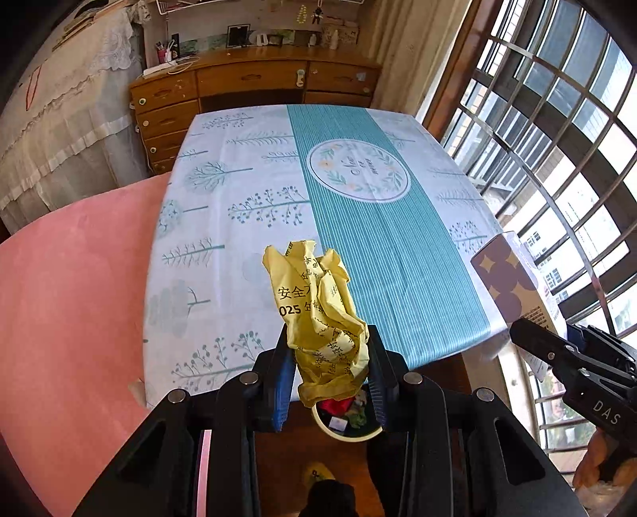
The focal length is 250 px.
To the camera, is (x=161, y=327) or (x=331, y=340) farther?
(x=161, y=327)

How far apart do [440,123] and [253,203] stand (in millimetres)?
984

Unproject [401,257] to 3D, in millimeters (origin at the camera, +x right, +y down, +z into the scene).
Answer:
(127, -20, 383)

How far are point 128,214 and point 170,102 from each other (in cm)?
75.2

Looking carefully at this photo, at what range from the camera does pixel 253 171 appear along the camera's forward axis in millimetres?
428

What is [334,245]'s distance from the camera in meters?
0.37

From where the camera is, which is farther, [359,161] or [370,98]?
[370,98]

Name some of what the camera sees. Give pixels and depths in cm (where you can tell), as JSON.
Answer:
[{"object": "table", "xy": [247, 191], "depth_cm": 40.2}, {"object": "barred window", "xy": [557, 139]}, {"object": "wooden sideboard", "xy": [255, 80], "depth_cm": 82.1}, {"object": "carton", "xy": [510, 278]}, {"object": "crumpled yellow paper", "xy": [315, 306], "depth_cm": 10.0}, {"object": "pink chair", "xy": [72, 286]}]

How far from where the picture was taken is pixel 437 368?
914mm

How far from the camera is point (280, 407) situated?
7.1 centimetres

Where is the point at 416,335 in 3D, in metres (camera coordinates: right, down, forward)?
(0.135, 0.095, 0.327)

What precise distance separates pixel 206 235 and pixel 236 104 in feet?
3.18

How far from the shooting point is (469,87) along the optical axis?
65.7 centimetres

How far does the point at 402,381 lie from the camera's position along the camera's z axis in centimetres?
7.6

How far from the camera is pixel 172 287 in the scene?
0.31 meters

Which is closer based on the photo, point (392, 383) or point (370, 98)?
point (392, 383)

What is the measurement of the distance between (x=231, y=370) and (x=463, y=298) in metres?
0.38

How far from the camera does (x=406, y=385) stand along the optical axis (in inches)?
2.90
